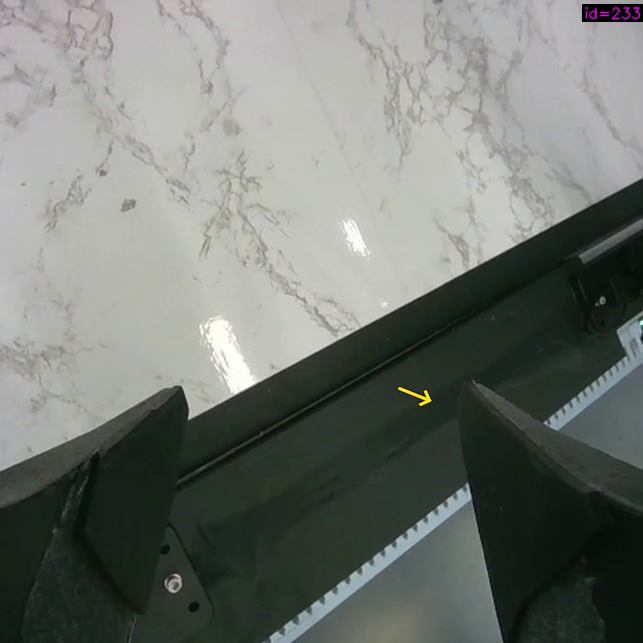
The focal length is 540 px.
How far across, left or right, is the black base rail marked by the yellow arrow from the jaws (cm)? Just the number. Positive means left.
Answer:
-8.3
